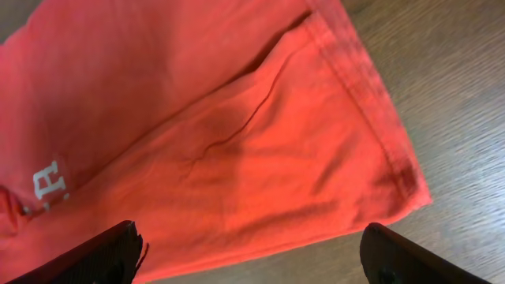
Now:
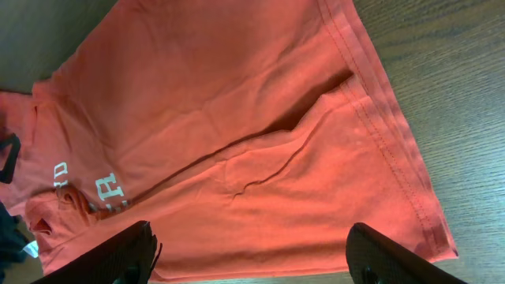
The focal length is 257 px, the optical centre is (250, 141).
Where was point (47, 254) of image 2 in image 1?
out of view
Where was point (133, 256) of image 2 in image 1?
on the gripper
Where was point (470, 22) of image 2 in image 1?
out of view
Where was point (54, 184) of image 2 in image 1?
out of view
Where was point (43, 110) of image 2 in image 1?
out of view
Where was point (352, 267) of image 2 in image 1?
on the gripper
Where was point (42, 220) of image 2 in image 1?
out of view
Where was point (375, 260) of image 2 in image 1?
on the gripper
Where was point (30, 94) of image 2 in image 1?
out of view
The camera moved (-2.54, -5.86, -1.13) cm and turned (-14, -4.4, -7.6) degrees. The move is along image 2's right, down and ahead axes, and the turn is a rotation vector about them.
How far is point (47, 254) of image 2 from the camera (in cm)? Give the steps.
In image 1: out of view, so can't triangulate
Estimated depth ≈ 50.3 cm
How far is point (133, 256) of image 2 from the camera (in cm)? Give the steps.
In image 1: it moves with the camera, so can't triangulate
Estimated depth ≈ 7.9 cm
